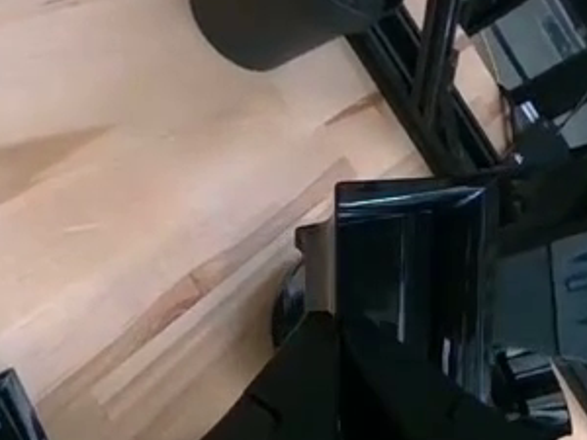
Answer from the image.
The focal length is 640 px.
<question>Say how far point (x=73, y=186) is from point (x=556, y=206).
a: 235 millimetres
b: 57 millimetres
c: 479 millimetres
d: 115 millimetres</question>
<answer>a</answer>
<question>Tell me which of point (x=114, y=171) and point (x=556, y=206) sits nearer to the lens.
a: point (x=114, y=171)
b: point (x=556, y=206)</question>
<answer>b</answer>
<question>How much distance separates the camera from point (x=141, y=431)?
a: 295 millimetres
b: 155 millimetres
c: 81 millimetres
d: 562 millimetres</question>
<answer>a</answer>
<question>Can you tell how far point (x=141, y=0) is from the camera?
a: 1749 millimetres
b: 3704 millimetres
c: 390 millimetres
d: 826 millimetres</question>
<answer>c</answer>
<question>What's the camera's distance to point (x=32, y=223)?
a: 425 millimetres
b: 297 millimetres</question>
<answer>b</answer>
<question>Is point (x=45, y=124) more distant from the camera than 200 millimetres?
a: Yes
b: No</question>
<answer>a</answer>
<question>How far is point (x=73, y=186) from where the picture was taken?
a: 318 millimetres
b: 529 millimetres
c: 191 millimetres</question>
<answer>a</answer>
